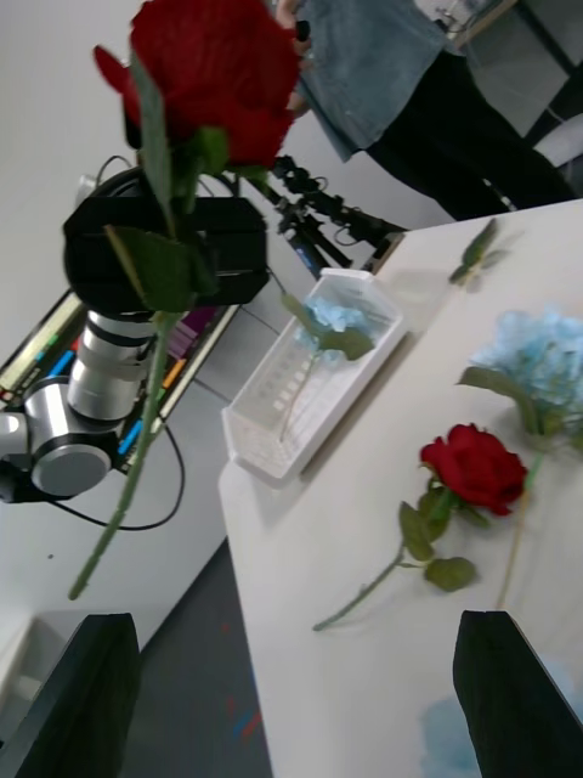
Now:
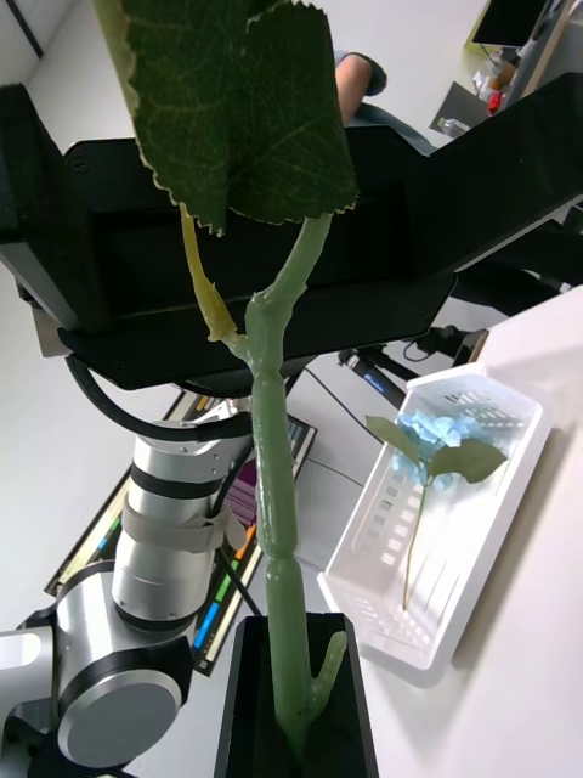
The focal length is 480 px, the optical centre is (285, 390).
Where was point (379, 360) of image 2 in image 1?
[314, 236]
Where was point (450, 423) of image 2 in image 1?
[341, 312]
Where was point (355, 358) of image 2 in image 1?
[292, 230]
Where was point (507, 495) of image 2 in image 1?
[361, 374]
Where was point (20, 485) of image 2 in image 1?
out of view
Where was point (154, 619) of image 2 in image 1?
[96, 417]
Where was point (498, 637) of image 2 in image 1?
[330, 464]
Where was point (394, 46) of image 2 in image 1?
out of view
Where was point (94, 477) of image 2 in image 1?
[30, 292]
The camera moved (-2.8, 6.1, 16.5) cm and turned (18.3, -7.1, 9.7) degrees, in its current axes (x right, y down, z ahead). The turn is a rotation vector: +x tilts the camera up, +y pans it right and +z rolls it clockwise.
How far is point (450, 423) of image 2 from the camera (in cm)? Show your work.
In image 1: (341, 312)
Lens distortion: small
Corrected for the turn = (341, 312) rotated by (-18.3, 7.1, -9.7) degrees = (401, 452)
Disparity in x = 401 - 450 = -49 px
Pixels from centre = 401 - 285 = 116 px
Depth = (focal length × move right - pixels from centre × move ahead) / disparity = (480 × (-2.8) - 116 × 16.5) / (-49) = (-1344 - 1914) / (-49) = -3258 / (-49) = 66.5 cm
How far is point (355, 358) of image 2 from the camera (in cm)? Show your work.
In image 1: (292, 230)
Lens distortion: small
Corrected for the turn = (292, 230) rotated by (-18.3, 7.1, -9.7) degrees = (337, 384)
Disparity in y = 384 - 358 = 26 px
Pixels from centre = 384 - 390 = -6 px
Depth = (focal length × move down - pixels from centre × move ahead) / disparity = (480 × 6.1 - (-6) × 16.5) / 26 = (2928 - (-99)) / 26 = 3027 / 26 = 116.4 cm
